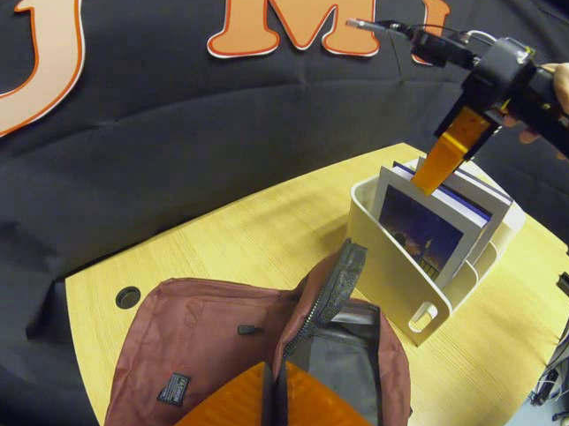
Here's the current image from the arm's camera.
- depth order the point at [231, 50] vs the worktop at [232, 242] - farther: worktop at [232, 242]
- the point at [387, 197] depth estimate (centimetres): 39.3
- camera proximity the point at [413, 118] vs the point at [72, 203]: point at [72, 203]
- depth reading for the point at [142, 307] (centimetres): 33.6
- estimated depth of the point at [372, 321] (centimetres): 36.1
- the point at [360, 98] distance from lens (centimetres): 62.2
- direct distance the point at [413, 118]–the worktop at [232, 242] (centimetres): 72.7
